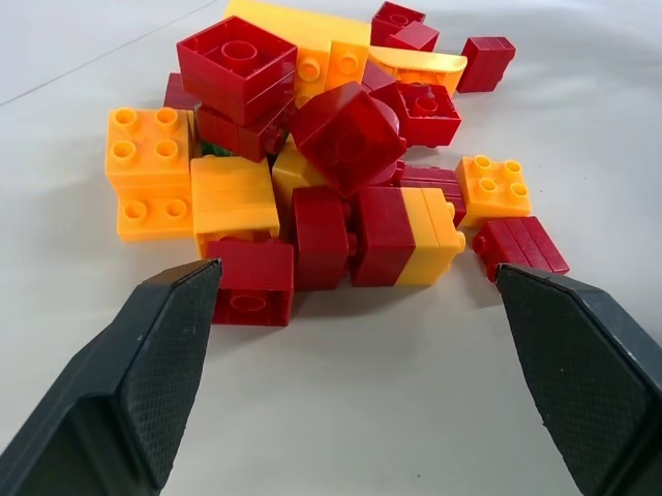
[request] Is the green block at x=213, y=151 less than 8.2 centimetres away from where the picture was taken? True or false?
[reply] false
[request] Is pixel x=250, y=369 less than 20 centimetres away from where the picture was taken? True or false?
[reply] true
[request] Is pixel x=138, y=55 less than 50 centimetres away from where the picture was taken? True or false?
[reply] true
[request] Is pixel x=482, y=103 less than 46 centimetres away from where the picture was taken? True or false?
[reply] true
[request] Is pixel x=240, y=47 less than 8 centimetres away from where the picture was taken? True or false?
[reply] false
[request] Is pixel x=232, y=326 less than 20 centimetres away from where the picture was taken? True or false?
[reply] true
